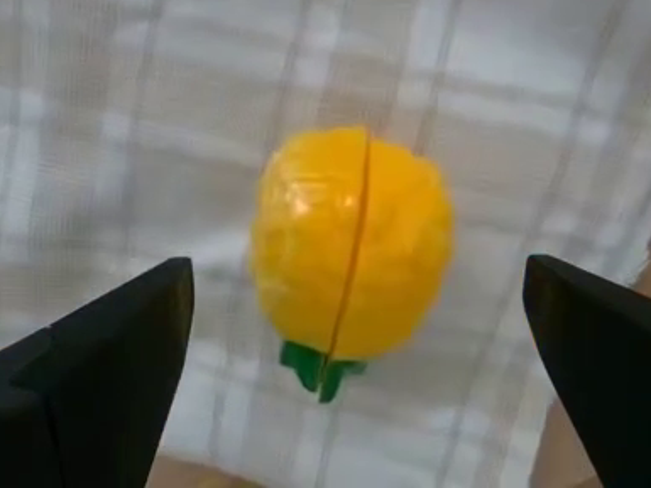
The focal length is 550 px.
- sideways + vertical offset from gripper axis to the white cloth at pixel column 83, row 37
I need it in mm.
= 73 to the left, 41 up
- Relative to the gripper's current aim, how far over and up or down is the lemon at pixel column 354, row 223 in mm?
= 2 to the left, 10 up
- What's the remaining forward stroke to the white cloth at pixel column 83, row 37 in mm? Just the number.
= 57
